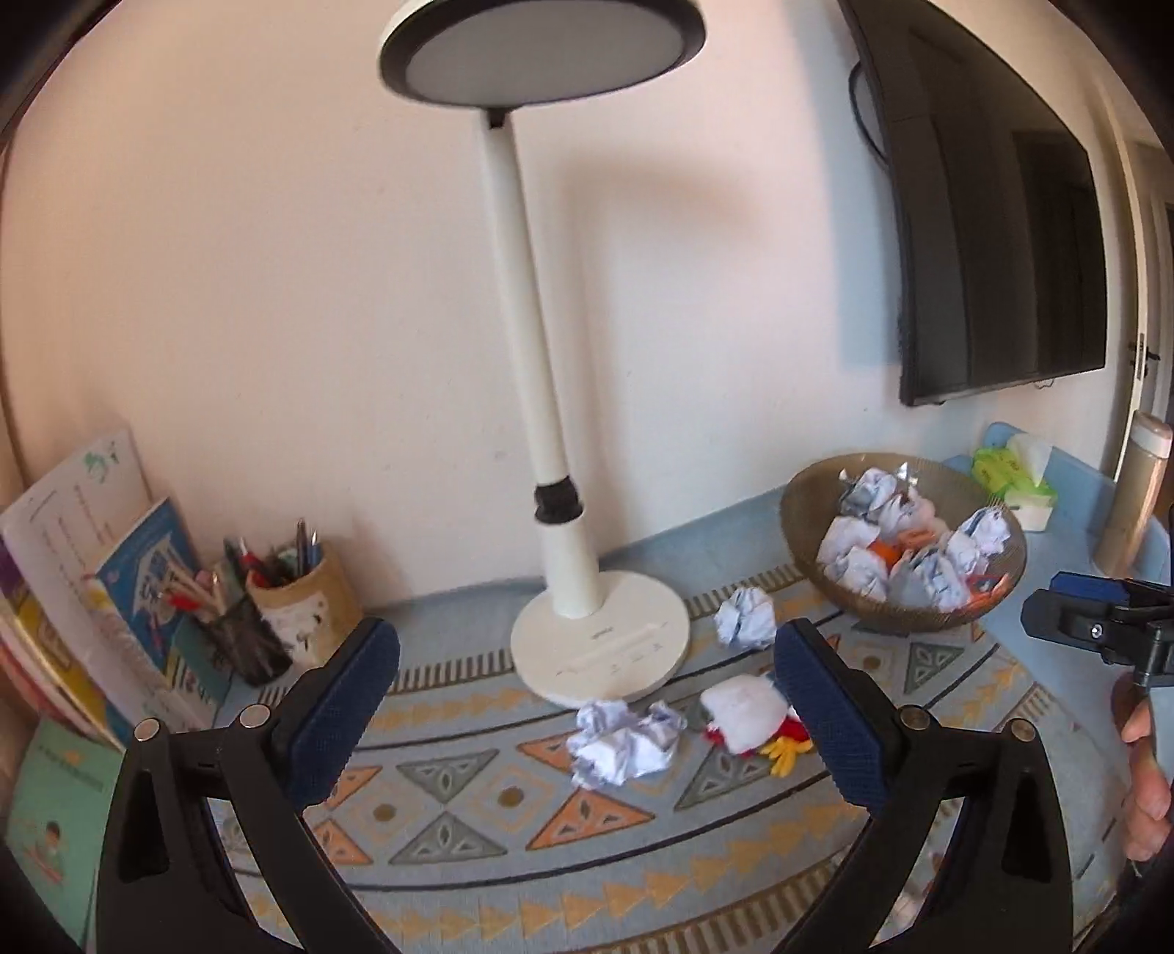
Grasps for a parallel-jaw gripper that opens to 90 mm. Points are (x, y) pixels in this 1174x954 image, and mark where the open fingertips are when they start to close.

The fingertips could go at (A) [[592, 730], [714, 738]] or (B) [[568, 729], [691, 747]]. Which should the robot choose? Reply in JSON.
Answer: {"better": "B", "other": "finger_hits_object"}

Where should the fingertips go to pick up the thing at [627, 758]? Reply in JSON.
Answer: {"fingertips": [[612, 699], [628, 802]]}

